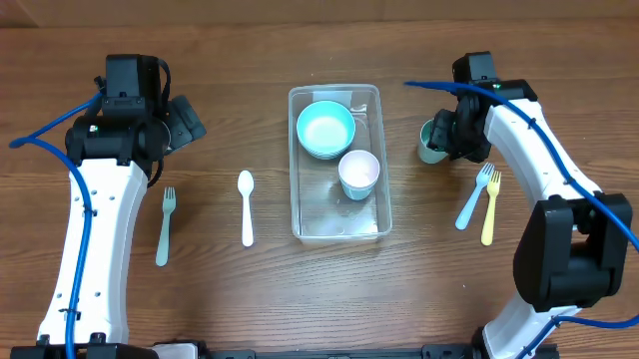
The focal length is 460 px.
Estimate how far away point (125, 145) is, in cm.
46.4
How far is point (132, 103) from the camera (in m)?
0.53
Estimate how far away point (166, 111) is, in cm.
65.1
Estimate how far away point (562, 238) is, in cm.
46.2
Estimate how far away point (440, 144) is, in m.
0.80
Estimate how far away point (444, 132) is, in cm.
79.8
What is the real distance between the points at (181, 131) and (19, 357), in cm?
35.8
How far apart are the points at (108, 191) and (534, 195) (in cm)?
45.2
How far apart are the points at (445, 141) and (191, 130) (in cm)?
42.8
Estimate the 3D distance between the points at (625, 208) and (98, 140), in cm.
53.9
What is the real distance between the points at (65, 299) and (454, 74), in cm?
61.4
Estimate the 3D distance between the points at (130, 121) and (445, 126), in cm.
53.1
